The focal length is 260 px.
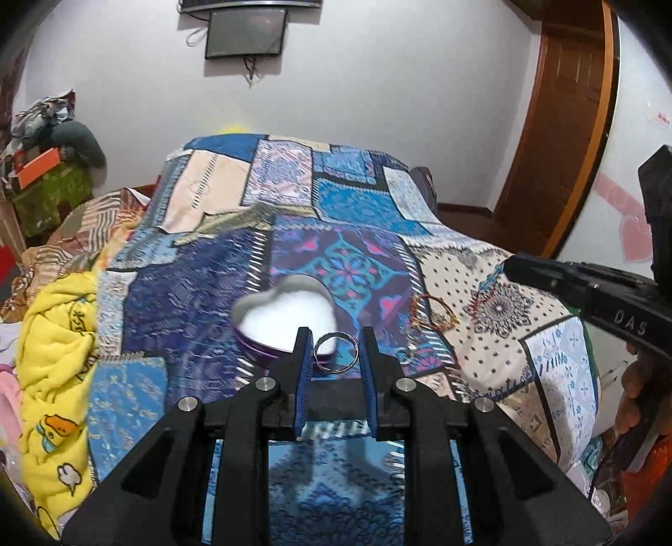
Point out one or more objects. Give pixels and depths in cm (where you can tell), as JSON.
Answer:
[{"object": "orange beaded bracelet", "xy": [432, 313]}, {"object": "purple heart-shaped box", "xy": [286, 313], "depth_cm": 23.3}, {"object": "wooden door", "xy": [558, 139]}, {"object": "patchwork bedspread", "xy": [210, 273], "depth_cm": 27.0}, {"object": "yellow blanket", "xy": [55, 357]}, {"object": "silver ring", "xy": [336, 352]}]

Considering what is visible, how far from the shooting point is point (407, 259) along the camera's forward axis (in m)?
0.351

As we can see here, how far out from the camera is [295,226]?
0.365m

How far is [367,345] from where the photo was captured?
0.333ft

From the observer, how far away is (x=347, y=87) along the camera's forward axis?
117.9cm

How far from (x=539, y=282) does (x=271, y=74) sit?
1455 millimetres

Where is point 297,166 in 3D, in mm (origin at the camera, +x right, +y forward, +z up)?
(-108, 664, 285)

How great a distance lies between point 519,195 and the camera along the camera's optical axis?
1.651m

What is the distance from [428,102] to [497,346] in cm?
161.2

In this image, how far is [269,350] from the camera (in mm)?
195

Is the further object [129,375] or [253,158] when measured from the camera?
[253,158]

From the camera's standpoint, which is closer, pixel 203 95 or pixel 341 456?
pixel 341 456

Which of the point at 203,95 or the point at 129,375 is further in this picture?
the point at 203,95

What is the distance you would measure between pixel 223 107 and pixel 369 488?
1.530 m

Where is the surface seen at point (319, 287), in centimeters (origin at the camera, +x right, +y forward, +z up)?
(-1.7, 25.6, -1.7)

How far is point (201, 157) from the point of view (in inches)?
21.66

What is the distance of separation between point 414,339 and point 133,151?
1662 millimetres

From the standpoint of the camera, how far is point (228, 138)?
64.6 centimetres
